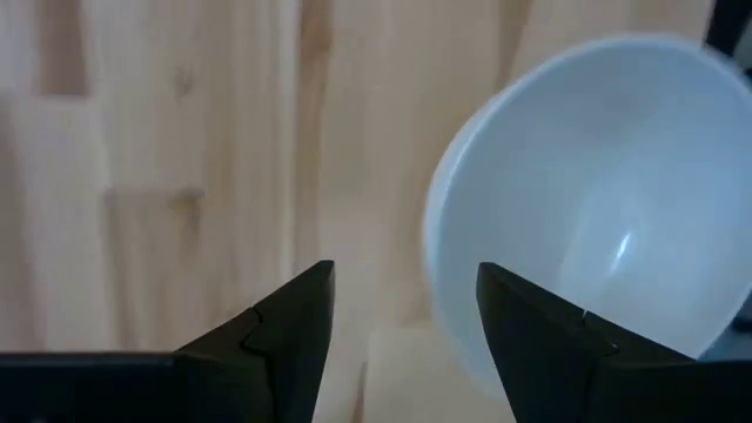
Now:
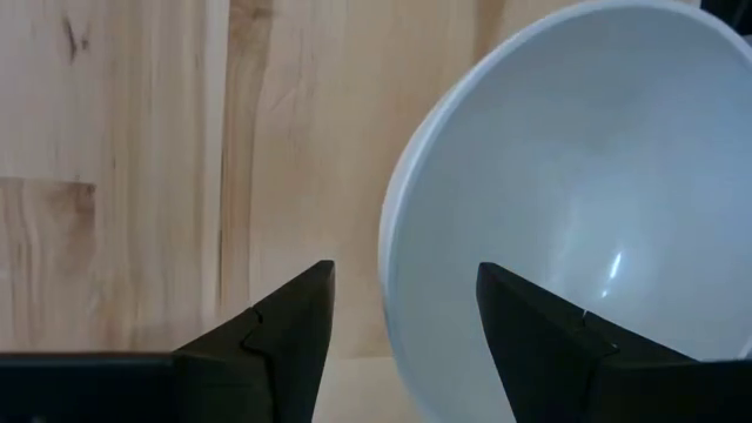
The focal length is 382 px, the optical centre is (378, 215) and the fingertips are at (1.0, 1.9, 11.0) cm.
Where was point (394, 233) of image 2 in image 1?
[436, 228]
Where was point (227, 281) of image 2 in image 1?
[300, 261]
